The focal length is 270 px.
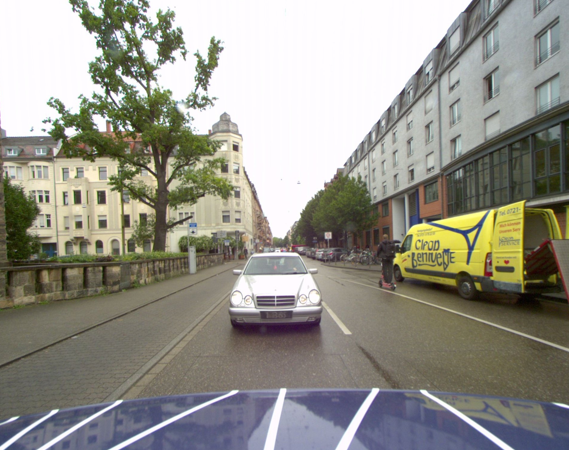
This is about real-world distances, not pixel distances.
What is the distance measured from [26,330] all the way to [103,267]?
3.71 m

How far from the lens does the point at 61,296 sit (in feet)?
26.1

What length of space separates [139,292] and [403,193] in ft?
94.7

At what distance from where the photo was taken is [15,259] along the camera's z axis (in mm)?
12655

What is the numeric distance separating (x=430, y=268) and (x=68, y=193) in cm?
4775

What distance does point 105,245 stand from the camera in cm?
4031

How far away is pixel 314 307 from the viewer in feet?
16.1

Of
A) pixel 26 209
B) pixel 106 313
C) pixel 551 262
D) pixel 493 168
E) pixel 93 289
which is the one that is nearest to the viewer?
pixel 551 262

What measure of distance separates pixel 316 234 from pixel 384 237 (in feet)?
83.4

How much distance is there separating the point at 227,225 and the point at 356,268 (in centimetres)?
2497

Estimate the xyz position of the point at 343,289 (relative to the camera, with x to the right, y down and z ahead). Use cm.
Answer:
(233, 256, 1052)

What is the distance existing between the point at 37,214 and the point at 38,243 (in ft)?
4.92

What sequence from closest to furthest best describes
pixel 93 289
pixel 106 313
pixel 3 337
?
1. pixel 3 337
2. pixel 106 313
3. pixel 93 289

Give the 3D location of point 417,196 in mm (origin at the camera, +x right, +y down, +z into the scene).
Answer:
(13902, -2876, 28899)

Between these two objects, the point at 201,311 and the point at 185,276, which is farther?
the point at 185,276

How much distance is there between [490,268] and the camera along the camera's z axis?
22.1 ft

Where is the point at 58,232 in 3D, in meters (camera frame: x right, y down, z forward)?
(-33.16, 1.18, 40.41)

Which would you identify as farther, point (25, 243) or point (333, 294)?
point (25, 243)

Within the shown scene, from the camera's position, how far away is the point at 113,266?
10625 mm

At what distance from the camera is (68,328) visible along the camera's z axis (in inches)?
223

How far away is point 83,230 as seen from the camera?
39692mm

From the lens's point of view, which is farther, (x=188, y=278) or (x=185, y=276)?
(x=185, y=276)

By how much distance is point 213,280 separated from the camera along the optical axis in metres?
14.6
